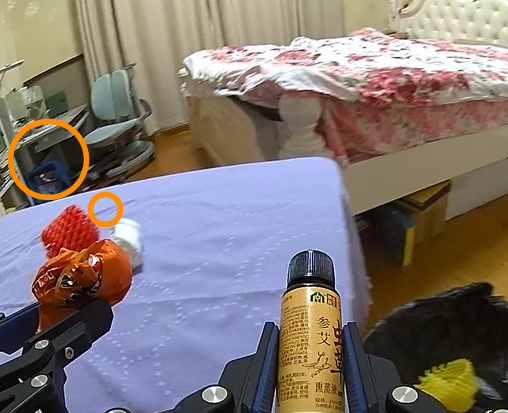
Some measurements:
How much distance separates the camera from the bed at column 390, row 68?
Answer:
Around 807 mm.
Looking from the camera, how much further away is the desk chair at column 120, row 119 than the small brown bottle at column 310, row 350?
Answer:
Around 2334 mm.
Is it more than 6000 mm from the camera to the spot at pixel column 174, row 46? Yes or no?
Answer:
No.
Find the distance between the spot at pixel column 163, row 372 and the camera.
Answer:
Around 200 mm.
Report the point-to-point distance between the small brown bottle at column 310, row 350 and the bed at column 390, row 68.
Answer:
Around 908 mm.
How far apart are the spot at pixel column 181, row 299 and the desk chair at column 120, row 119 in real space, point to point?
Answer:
Around 2526 mm.
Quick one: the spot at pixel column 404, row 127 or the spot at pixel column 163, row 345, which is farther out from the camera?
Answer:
The spot at pixel column 404, row 127.
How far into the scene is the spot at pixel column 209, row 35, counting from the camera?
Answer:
Around 2680 mm.
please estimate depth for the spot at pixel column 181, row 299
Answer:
Around 261 mm.
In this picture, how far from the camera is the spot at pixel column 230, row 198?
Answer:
Around 390 mm.
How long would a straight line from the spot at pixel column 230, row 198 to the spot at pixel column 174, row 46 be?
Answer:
Around 2743 mm.
